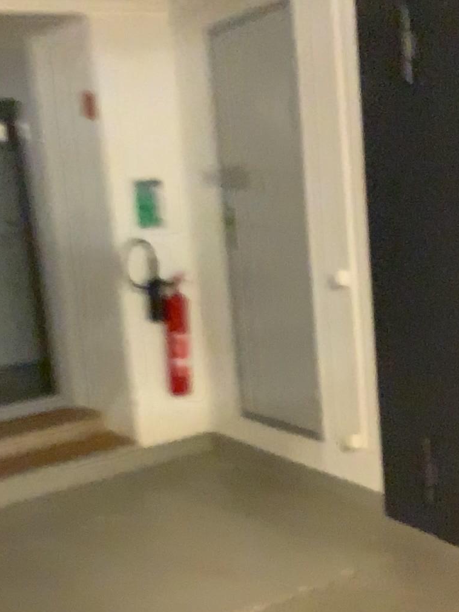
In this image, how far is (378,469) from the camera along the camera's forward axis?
464cm

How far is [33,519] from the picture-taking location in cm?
487

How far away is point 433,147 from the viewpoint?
4.04 meters

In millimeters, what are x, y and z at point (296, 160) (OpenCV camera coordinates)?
(332, -717, 4923)

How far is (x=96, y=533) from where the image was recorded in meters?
4.64

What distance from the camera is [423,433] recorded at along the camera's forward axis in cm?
431

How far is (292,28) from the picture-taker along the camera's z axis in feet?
15.9

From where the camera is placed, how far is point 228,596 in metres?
3.80

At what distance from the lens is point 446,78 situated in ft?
12.8

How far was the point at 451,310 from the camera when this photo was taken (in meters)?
4.06

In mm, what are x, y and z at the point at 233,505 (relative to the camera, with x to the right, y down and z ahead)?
(20, 1015, 4877)
